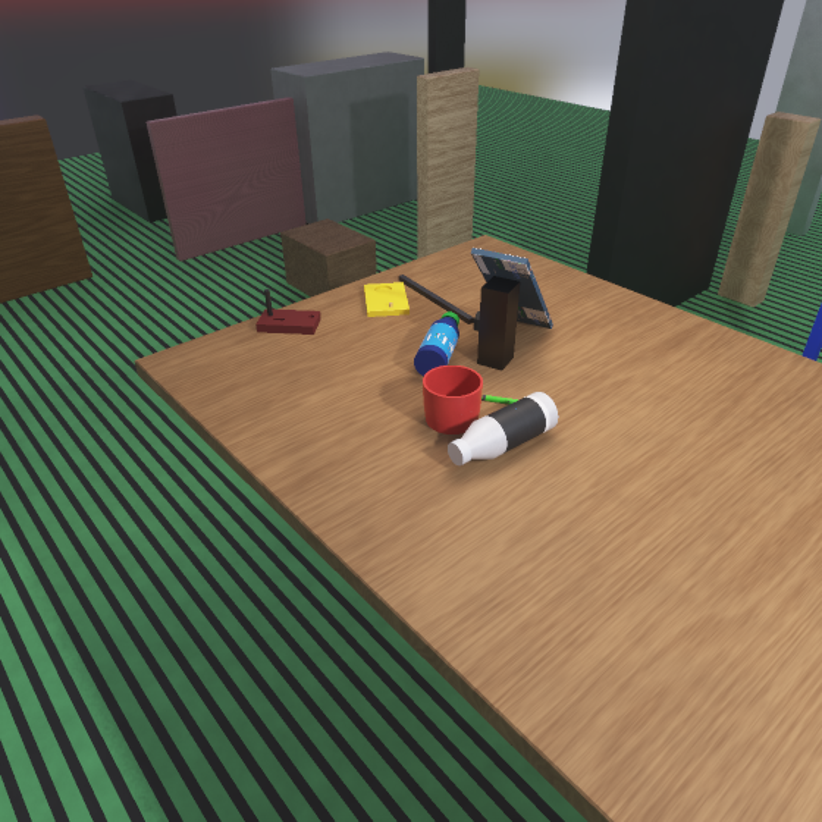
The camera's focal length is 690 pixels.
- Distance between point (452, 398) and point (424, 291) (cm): 41.5 centimeters
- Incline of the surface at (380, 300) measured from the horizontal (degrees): 2°
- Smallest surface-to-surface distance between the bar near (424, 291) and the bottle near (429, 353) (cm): 3.9 centimeters
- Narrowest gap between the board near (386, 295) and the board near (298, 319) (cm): 7.9 centimeters
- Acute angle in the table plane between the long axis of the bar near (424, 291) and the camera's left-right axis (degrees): 56°
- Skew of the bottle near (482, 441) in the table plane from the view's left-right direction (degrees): 37°
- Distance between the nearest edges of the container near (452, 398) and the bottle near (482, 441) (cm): 2.1 centimeters
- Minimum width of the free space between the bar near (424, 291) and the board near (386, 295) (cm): 0.9 centimeters
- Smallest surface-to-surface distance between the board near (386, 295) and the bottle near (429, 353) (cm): 8.3 centimeters
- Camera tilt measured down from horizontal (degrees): 36°
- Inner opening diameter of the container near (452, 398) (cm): 7.2 centimeters
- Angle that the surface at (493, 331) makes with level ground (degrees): 90°
